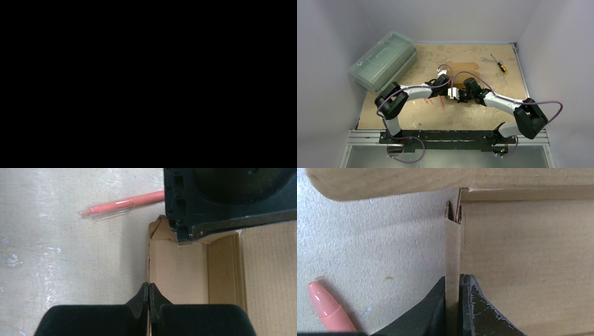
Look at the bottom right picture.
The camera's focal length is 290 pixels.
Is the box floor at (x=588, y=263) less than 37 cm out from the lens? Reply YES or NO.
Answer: YES.
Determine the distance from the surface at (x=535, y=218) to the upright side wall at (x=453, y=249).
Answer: Around 6.0 cm.
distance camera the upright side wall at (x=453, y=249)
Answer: Around 12.5 cm.
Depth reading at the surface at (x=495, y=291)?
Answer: Around 17.0 cm.
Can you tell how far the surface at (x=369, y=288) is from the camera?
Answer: Around 15.5 cm.
